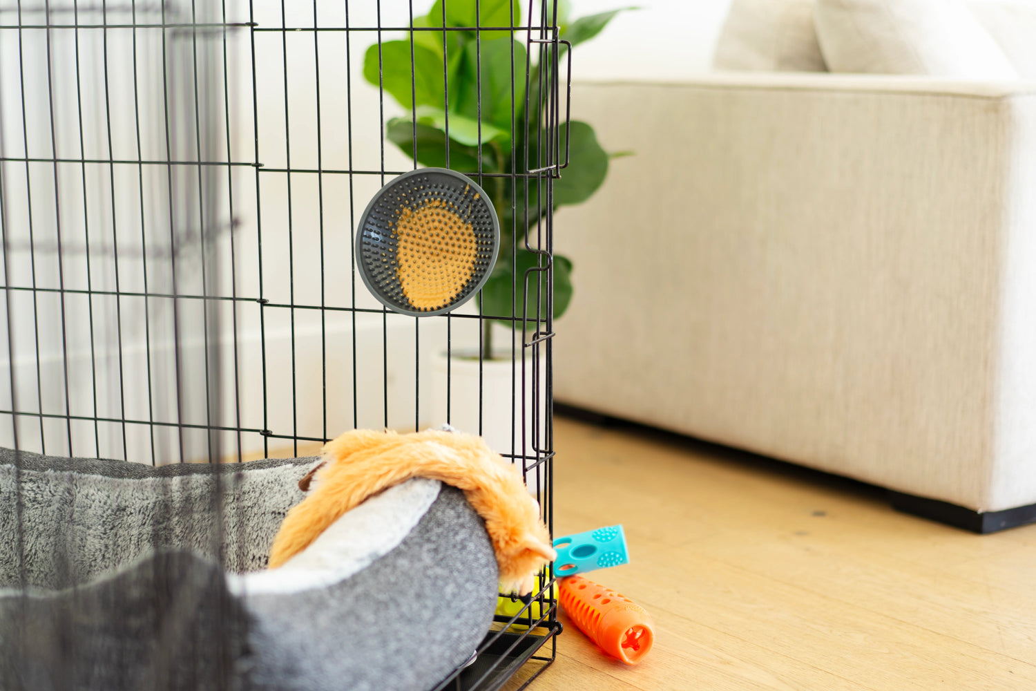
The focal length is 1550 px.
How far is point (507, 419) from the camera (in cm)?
203.8
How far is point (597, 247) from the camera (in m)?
2.417
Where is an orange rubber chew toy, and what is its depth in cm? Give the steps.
Pixel: (608, 618)
Opposite edges: (559, 580), (648, 649)
Span in pixels = sqrt((648 - 559)**2 + (649 - 580)**2) = 113 px
Real span ~ 11.7 cm
Distance from the camera = focal length * real span / span in pixels = 1550 * 11.7 / 113 = 160.5 cm
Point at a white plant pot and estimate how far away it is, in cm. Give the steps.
Pixel: (494, 402)
Opposite edges: (438, 352), (544, 446)
Span in pixels = sqrt((544 - 438)**2 + (446 - 352)**2) = 142 px
Real span ~ 18.6 cm
Distance from the camera = focal length * real span / span in pixels = 1550 * 18.6 / 142 = 203.0 cm
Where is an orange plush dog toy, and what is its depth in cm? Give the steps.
Pixel: (433, 461)
Opposite edges: (304, 477), (539, 510)
Span in pixels = sqrt((539 - 304)**2 + (510 - 477)**2) = 237 px
Real span ~ 21.8 cm
Distance from the camera = focal length * real span / span in pixels = 1550 * 21.8 / 237 = 142.6 cm
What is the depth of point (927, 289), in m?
1.967
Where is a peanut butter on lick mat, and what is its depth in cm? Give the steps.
Pixel: (435, 249)
Opposite edges: (433, 309), (435, 199)
Span in pixels = sqrt((435 - 433)**2 + (309 - 199)**2) = 110 px
Real span ~ 10.9 cm
Distance from the camera = focal length * real span / span in pixels = 1550 * 10.9 / 110 = 153.6 cm
